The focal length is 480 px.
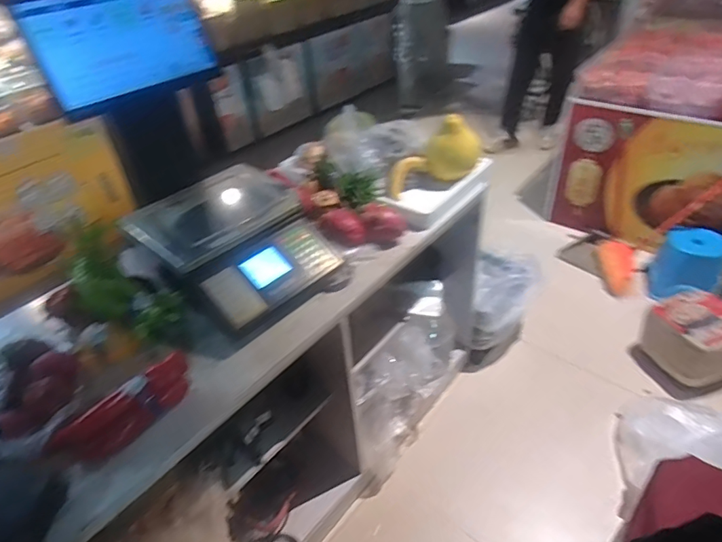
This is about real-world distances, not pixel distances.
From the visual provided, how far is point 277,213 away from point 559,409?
49.20 inches

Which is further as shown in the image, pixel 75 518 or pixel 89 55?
pixel 89 55

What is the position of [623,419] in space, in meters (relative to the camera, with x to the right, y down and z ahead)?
(0.861, 0.487, 1.588)

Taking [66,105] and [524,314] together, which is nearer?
[66,105]

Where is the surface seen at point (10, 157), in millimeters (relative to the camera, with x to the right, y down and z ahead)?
(-1547, -502, 2135)

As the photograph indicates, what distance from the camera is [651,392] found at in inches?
66.35

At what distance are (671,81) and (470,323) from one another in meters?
1.359

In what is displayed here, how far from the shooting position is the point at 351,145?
126.7cm

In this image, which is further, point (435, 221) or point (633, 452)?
point (633, 452)

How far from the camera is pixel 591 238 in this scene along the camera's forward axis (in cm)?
230.7

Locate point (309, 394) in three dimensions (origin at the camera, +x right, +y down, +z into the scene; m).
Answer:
(-0.136, 0.325, 1.269)

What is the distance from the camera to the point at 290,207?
1132mm

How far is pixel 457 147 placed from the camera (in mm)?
1345

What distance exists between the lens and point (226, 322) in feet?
3.220

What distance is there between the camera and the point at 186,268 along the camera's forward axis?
0.972m

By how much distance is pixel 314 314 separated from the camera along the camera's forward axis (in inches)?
42.67

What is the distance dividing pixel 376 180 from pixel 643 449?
116.6cm

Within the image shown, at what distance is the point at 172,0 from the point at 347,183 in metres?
0.570

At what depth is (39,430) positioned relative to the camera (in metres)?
0.779

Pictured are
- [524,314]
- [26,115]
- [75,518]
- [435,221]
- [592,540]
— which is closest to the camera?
[75,518]

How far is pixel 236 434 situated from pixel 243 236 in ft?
1.593

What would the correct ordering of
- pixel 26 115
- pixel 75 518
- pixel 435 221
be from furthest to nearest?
pixel 26 115, pixel 435 221, pixel 75 518

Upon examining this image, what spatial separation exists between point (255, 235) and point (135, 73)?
41.5cm
